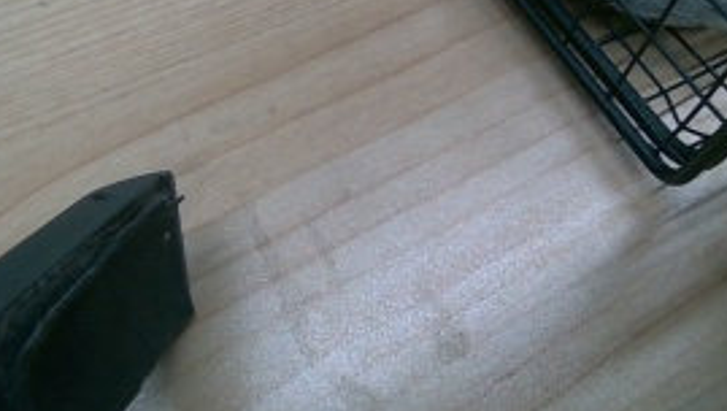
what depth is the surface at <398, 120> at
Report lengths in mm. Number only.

113

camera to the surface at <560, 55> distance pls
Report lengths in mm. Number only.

111

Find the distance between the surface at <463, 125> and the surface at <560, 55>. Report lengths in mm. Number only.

24

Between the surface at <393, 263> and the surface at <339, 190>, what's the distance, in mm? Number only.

17

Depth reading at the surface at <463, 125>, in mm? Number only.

112

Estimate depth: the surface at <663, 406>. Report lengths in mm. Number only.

91

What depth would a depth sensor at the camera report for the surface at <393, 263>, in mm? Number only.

103

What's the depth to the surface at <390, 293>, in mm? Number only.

101

